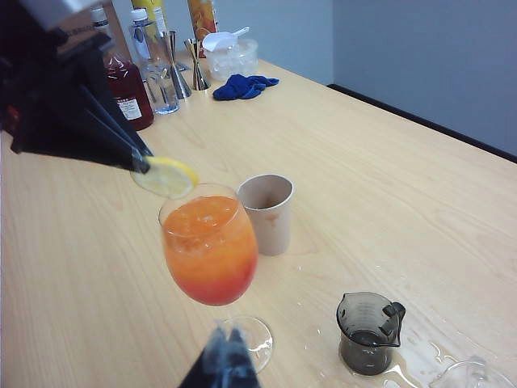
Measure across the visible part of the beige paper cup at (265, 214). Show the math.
Actual size ≈ 10.9 cm
Opposite edges: (265, 175), (265, 254)
Size in pixels = 254 − 175 = 79 px
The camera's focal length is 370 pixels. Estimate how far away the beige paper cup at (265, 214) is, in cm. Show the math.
Distance from the camera = focal length × actual size / size in pixels = 370 × 10.9 / 79 = 51.1 cm
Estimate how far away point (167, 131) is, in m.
0.857
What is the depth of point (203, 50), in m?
1.078
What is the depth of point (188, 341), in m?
0.421
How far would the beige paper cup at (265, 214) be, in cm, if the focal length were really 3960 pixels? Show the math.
Distance from the camera = focal length × actual size / size in pixels = 3960 × 10.9 / 79 = 546.4 cm
